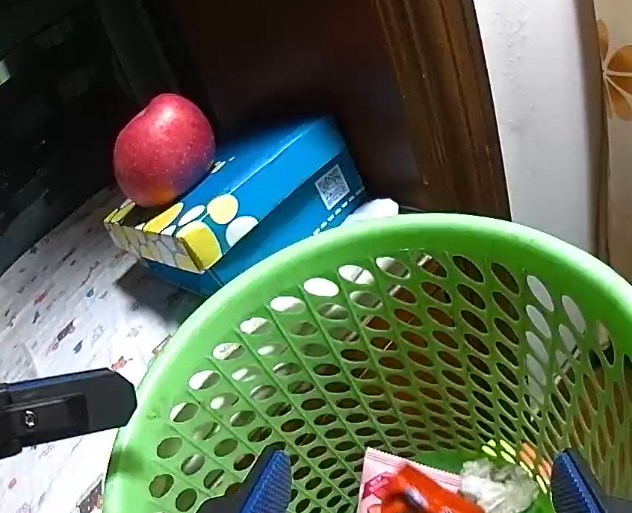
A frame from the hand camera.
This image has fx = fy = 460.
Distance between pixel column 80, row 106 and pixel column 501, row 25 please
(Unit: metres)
Best guess: 0.80 m.
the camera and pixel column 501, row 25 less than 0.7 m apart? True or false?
true
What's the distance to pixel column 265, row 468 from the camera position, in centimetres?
It's roughly 10 cm from the lens.
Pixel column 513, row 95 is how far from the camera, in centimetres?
About 40 cm from the camera.
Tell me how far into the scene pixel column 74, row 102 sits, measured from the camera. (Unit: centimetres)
The camera is 81 cm from pixel column 74, row 102.
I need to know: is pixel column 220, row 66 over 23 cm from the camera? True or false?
true
